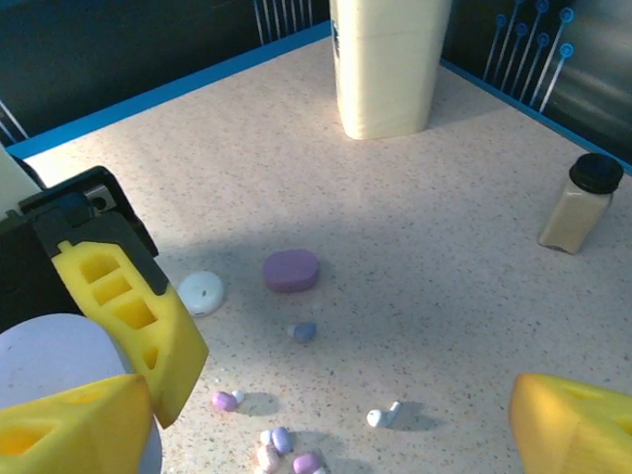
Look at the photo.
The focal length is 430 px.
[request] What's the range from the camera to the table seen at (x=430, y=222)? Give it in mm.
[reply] 496 millimetres from the camera.
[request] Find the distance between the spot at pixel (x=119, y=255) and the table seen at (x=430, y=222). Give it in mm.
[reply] Roughly 410 millimetres.
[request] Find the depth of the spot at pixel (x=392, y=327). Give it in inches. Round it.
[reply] Roughly 16 inches from the viewpoint.
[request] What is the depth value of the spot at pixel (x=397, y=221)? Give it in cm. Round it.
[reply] It's about 50 centimetres away.
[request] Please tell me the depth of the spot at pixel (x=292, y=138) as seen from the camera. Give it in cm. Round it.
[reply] About 61 centimetres.
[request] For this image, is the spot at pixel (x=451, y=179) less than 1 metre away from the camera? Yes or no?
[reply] yes
